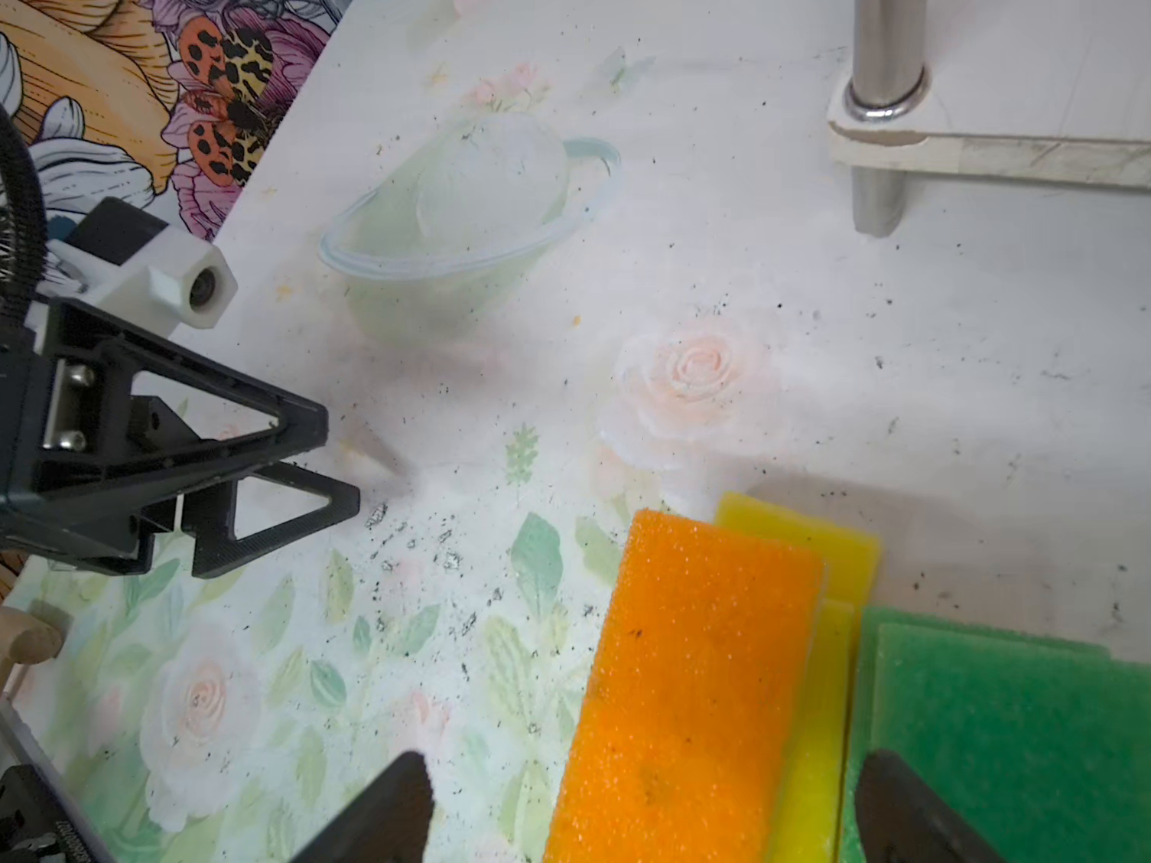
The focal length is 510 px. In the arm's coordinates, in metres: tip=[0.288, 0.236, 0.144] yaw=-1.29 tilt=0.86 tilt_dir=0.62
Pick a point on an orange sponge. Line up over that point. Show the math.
Orange sponge: pixel (686, 675)
Going straight down, the gripper lands at: (728, 735)
Offset right in the picture ≈ -0.013 m
Offset up in the picture ≈ 0.016 m
Picture right, in the arm's axes = (cos(yaw), sin(yaw)) = (cos(-1.29), sin(-1.29)) = (0.277, -0.961)
Picture up, in the arm's axes = (-sin(yaw), cos(yaw)) = (0.961, 0.277)
Move = offset right × picture right + offset up × picture up = -0.013 × (0.277, -0.961) + 0.016 × (0.961, 0.277) = (0.012, 0.017) m
Goal = tip + move = (0.288, 0.236) + (0.012, 0.017) = (0.300, 0.253) m
Distance to move = √(0.012² + 0.017²) = 0.021 m
Lined up before the move (within 0.02 m)? 0.021 ≥ 0.02, so no
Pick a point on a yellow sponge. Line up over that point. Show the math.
Yellow sponge: pixel (812, 717)
Going straight down, the gripper lands at: (728, 735)
Offset right in the picture ≈ 0.023 m
Offset up in the picture ≈ 0.004 m
Picture right, in the arm's axes = (cos(yaw), sin(yaw)) = (cos(-1.29), sin(-1.29)) = (0.277, -0.961)
Picture up, in the arm's axes = (-sin(yaw), cos(yaw)) = (0.961, 0.277)
Move = offset right × picture right + offset up × picture up = 0.023 × (0.277, -0.961) + 0.004 × (0.961, 0.277) = (0.010, -0.021) m
Goal = tip + move = (0.288, 0.236) + (0.010, -0.021) = (0.298, 0.215) m
Distance to move = √(0.010² + (-0.021)²) = 0.023 m
Lined up before the move (within 0.02 m)? 0.023 ≥ 0.02, so no
